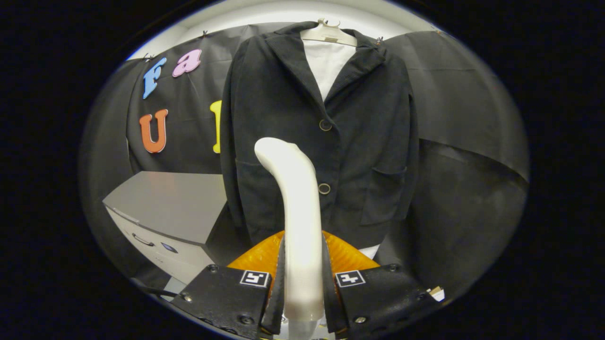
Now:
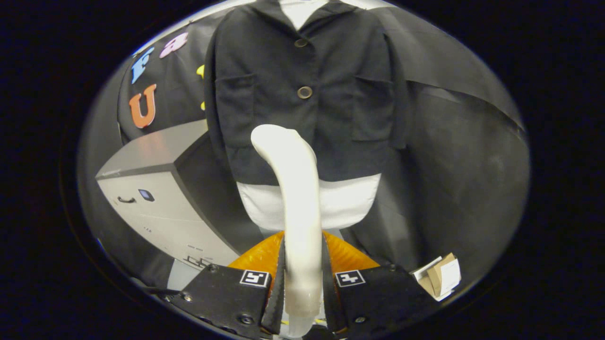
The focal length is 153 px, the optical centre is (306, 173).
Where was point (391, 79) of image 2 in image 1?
[406, 162]
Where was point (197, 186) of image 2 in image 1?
[219, 253]
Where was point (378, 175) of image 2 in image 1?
[378, 245]
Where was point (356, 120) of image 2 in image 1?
[366, 210]
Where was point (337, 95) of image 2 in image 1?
[353, 190]
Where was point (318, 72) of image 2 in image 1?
[339, 168]
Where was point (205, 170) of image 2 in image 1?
[225, 238]
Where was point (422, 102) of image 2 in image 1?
[429, 162]
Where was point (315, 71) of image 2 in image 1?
[337, 167]
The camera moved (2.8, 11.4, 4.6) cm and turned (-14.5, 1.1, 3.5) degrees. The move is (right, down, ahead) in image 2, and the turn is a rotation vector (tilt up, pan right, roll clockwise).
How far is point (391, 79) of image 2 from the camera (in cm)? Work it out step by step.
In image 1: (406, 162)
Lens distortion: too large to triangulate
Depth ~ 21.6 cm
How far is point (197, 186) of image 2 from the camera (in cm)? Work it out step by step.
In image 1: (219, 253)
Lens distortion: too large to triangulate
Depth ~ 23.5 cm
